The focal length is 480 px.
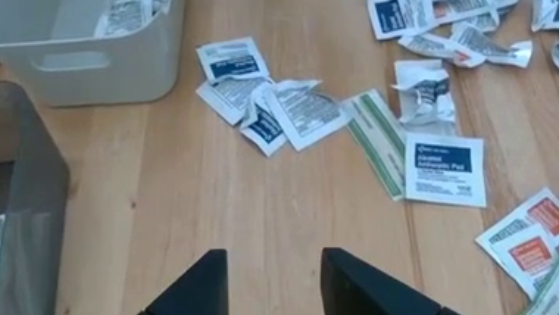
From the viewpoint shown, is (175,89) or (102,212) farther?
(175,89)

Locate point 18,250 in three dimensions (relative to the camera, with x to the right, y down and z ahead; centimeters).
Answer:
(-15.2, 5.4, 25.9)

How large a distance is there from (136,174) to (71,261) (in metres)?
0.077

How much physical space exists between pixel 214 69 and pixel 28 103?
0.485 ft

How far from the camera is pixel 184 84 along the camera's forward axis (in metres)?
0.389

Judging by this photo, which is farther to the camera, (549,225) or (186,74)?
(186,74)

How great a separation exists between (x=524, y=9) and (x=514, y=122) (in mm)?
112

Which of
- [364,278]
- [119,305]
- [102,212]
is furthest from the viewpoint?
[102,212]

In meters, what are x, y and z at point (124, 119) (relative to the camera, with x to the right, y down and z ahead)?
(-0.125, -0.030, 0.373)

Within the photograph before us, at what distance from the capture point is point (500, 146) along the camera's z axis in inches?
13.62

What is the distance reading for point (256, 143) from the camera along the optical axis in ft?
1.161

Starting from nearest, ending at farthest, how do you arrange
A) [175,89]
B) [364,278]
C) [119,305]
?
[364,278] → [119,305] → [175,89]

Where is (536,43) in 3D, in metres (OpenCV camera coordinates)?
(0.194, -0.087, 0.391)

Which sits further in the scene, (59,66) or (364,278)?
(59,66)

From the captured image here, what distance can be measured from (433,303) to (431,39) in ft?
1.149

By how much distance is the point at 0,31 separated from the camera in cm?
34.3

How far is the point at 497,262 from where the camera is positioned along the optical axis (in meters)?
0.303

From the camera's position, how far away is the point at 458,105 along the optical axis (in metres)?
0.365

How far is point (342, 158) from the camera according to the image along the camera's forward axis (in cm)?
34.7

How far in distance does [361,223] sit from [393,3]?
0.202m

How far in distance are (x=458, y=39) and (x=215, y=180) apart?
8.65 inches

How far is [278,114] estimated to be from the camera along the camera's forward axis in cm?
36.2

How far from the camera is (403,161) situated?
0.341 meters
